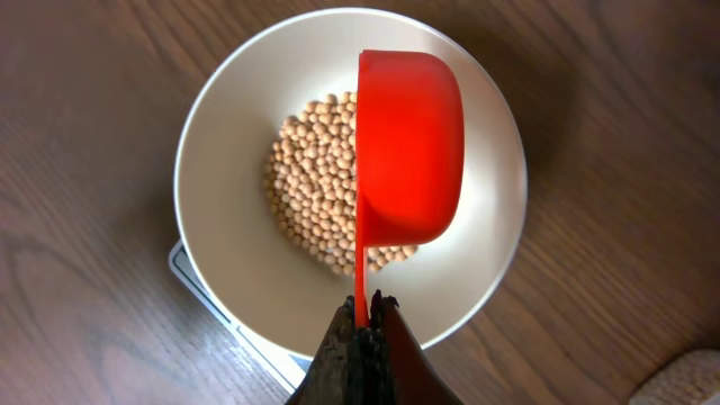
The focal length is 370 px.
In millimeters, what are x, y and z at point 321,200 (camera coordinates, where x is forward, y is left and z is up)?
(229, 22, 0)

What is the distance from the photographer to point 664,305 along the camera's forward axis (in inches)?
9.61

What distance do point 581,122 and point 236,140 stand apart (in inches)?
8.87

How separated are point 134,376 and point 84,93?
0.792 feet

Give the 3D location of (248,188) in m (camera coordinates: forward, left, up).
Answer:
(0.223, 0.066, 0.007)

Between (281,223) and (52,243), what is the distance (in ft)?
0.758

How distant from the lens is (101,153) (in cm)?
30.2

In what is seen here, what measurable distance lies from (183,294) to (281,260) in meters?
0.125

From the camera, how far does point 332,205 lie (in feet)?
0.749

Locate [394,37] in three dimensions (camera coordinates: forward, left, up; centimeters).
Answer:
(17.0, -1.8, 7.6)

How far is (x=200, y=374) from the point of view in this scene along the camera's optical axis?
0.975 feet

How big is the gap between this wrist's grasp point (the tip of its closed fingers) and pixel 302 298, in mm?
120

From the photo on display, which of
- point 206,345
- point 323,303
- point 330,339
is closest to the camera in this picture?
point 330,339

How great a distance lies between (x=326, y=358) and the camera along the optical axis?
0.067m

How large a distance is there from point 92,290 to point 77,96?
0.165 metres

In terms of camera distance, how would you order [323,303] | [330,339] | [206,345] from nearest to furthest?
[330,339]
[323,303]
[206,345]

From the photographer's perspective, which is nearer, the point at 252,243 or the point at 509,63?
the point at 252,243

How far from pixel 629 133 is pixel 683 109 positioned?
0.035 m

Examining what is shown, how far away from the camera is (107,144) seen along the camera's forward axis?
0.301m

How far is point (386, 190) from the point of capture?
0.090m

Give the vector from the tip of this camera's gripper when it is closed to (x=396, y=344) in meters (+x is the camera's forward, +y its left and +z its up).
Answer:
(-0.025, -0.008, 0.007)

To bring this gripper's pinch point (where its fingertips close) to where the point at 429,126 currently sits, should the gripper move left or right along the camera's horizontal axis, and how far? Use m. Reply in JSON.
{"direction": "right", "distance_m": 0.018}

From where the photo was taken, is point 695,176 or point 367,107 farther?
point 695,176

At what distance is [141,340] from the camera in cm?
30.4

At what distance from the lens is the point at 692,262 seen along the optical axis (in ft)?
0.789

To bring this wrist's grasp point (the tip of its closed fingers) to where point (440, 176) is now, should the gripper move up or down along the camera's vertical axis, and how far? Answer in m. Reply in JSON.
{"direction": "up", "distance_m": 0.041}

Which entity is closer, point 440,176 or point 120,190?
point 440,176
